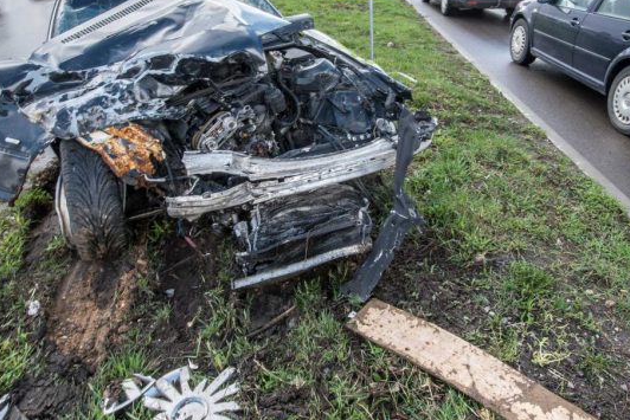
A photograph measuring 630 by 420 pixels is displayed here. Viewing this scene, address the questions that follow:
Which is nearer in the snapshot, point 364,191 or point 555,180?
point 364,191

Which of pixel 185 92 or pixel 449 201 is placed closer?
pixel 185 92

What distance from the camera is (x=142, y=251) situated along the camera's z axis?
10.6ft

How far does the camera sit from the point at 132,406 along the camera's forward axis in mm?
2300

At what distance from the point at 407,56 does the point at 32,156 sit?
18.5 feet

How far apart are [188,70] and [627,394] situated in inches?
108

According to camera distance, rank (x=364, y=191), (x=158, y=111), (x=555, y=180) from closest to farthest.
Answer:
(x=158, y=111) → (x=364, y=191) → (x=555, y=180)

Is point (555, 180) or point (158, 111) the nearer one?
point (158, 111)

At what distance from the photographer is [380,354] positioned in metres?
2.41

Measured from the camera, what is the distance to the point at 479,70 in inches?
255

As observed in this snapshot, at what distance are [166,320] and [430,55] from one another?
5872mm

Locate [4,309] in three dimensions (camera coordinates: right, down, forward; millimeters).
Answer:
(-1766, 543, 2859)

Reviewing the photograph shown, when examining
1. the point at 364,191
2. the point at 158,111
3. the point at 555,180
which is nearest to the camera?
the point at 158,111

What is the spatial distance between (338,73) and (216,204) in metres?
1.40

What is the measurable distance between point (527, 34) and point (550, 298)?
198 inches

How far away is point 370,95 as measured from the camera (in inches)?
125

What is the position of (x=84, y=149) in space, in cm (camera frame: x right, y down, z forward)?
(-138, -38, 284)

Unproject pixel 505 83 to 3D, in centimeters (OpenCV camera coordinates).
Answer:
(262, -175, 601)

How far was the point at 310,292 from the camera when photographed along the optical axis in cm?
278

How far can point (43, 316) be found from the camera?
9.17 feet

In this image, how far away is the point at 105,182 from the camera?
9.27 feet

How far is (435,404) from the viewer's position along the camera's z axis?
2.17 m

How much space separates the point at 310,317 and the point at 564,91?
496 cm
